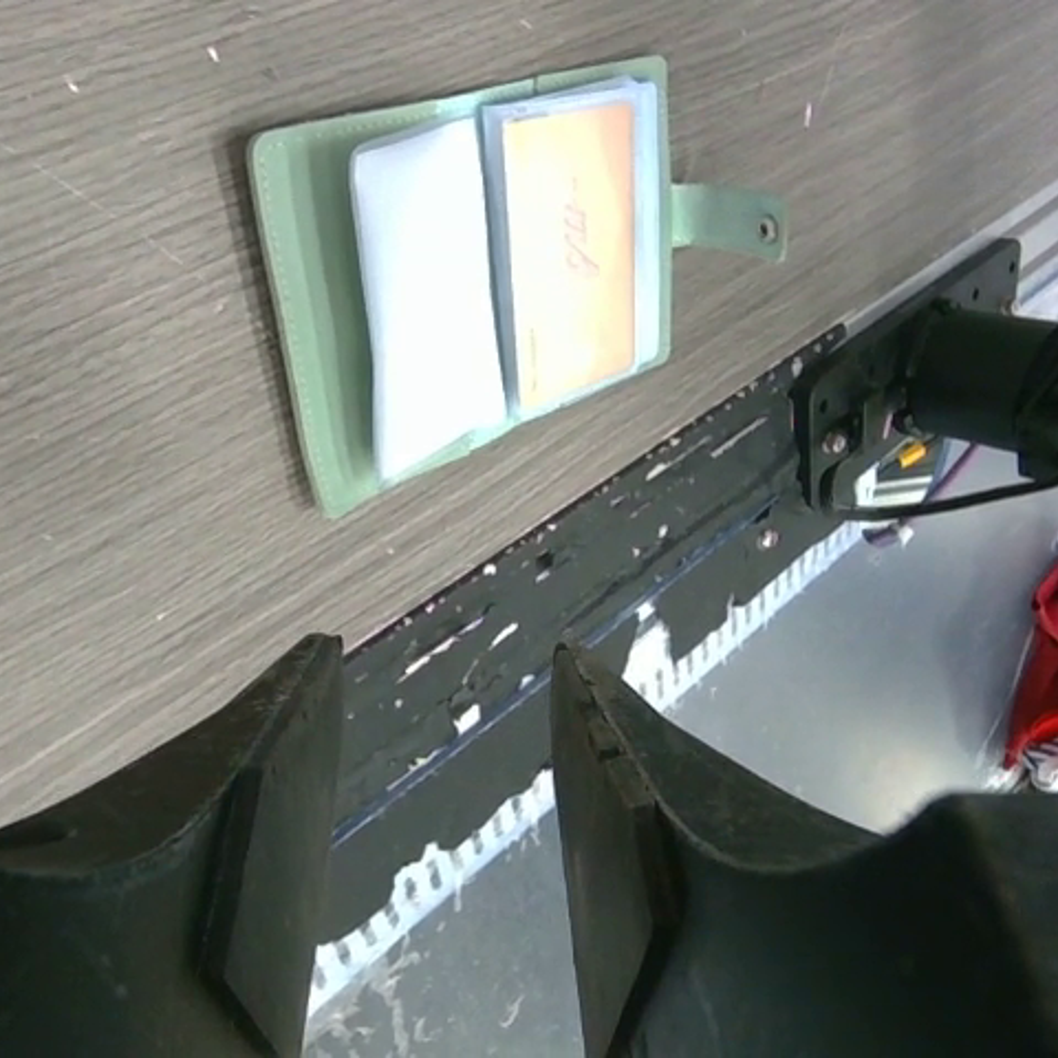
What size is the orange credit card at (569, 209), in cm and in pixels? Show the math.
Real span ≈ 8.6 cm
Edge pixels: (568, 111), (571, 393)
Apparent span = √((571 - 568)² + (393 - 111)²) = 282 px
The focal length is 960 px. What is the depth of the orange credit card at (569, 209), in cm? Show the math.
Distance = focal length · real span / apparent span = 960 · 8.6 / 282 = 29.3 cm
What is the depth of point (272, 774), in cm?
9.0
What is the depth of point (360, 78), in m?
0.245
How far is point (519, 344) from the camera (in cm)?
29.3
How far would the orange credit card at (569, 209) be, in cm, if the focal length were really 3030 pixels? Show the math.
Distance = focal length · real span / apparent span = 3030 · 8.6 / 282 = 92.4 cm
